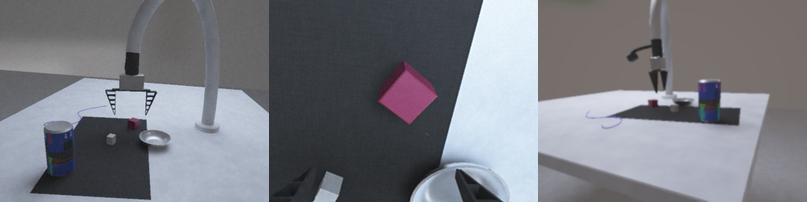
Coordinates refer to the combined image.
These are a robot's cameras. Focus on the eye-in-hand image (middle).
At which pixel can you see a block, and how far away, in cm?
(328, 190), 22.5 cm

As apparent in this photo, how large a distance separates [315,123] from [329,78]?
49mm

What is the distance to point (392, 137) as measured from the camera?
0.234 metres

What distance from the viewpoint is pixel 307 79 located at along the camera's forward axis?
205 millimetres

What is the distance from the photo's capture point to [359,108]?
219 mm

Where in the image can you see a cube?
[407, 93]

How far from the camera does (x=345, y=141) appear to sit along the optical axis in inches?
9.15

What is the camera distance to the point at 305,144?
0.758 ft

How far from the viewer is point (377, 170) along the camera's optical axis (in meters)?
0.249

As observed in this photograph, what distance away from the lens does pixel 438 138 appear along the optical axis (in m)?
0.237

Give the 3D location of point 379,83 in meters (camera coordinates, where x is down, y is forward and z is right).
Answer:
(-0.016, 0.211, -0.022)

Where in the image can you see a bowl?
(445, 199)

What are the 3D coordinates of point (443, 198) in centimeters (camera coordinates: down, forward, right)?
(11.2, 26.4, 4.6)

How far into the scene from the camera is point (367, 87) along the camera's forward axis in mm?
212
